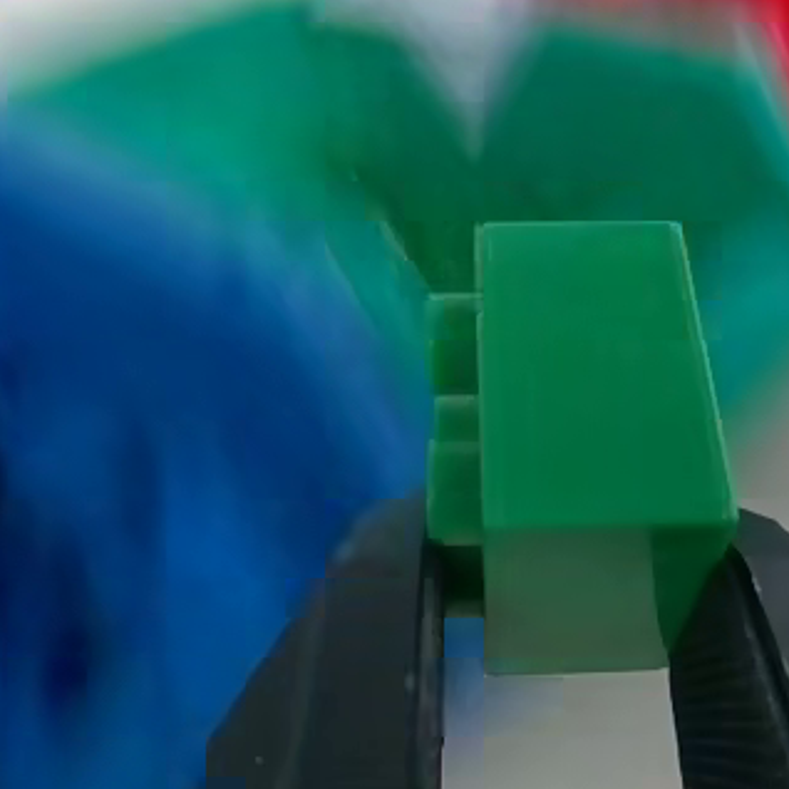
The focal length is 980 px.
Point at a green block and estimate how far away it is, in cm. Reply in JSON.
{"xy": [579, 437], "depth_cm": 7.9}
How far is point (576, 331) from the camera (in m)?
0.086
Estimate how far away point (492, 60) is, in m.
0.263
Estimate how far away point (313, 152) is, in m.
0.273
